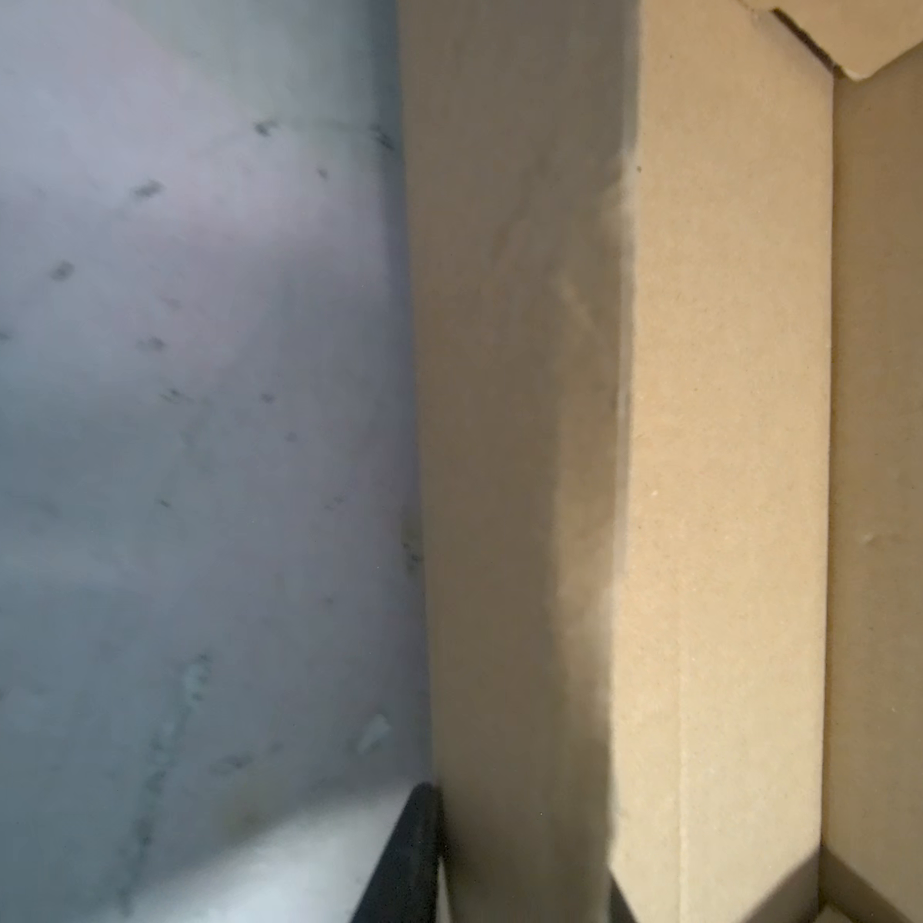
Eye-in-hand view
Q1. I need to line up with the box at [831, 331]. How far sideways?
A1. Just about 10.9 cm right.

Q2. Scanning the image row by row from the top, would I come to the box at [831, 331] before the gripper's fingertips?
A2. Yes.

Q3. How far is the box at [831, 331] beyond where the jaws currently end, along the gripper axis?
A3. I'd say 10.2 cm.

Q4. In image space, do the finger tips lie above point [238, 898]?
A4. Yes.

